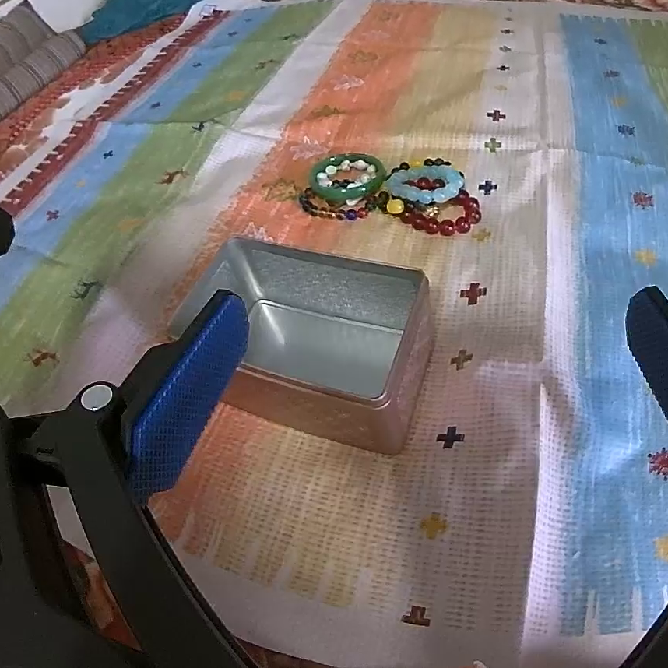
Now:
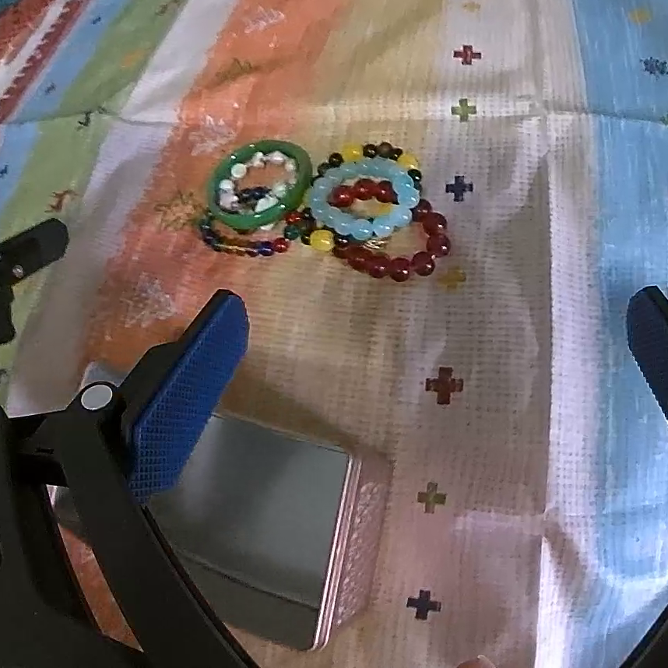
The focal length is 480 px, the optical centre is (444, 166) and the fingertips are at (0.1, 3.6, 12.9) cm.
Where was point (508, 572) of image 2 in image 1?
[516, 406]
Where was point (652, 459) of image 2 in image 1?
[617, 348]
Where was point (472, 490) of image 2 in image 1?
[491, 351]
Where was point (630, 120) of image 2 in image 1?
[604, 156]
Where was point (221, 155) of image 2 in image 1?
[316, 161]
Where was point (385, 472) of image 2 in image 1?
[428, 346]
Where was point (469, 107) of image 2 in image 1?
[497, 144]
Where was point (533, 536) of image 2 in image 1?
[534, 381]
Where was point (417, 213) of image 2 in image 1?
[459, 197]
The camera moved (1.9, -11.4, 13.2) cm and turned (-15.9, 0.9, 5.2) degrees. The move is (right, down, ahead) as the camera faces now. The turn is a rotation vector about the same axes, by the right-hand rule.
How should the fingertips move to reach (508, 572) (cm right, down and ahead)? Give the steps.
Same point in image 1: (516, 406)
Lens distortion: too large to triangulate
Depth by eye ≈ 15.2 cm
Right of the camera ≈ 2.8 cm
Down from the camera ≈ 17.8 cm
Offset = (right, down, depth) - fingertips = (2.8, 17.8, 15.2) - (0.1, 3.6, 12.9) = (2.7, 14.2, 2.3) cm
Would closing now pinch that exact spot? no
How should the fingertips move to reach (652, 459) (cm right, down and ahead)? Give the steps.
Same point in image 1: (617, 348)
Lens distortion: too large to triangulate
Depth by eye ≈ 18.3 cm
Right of the camera ≈ 10.0 cm
Down from the camera ≈ 14.1 cm
Offset = (right, down, depth) - fingertips = (10.0, 14.1, 18.3) - (0.1, 3.6, 12.9) = (9.9, 10.5, 5.4) cm
Would closing now pinch that exact spot? no
